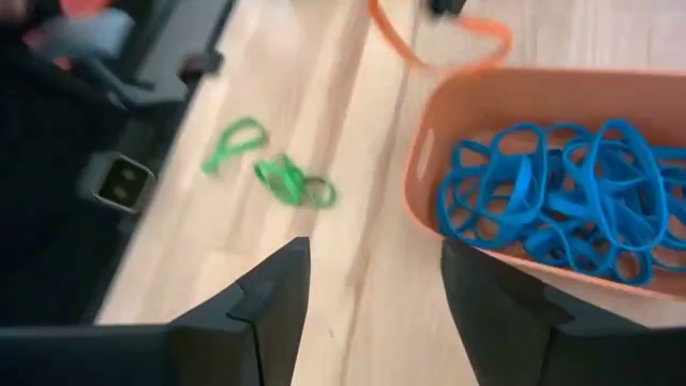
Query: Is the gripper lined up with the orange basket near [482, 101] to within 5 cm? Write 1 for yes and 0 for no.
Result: 0
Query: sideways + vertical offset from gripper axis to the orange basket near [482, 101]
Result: 7.5 cm right, 3.4 cm up
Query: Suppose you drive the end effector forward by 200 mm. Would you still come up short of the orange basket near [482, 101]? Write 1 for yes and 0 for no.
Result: 0
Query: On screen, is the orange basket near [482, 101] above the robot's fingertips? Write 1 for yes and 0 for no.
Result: 1
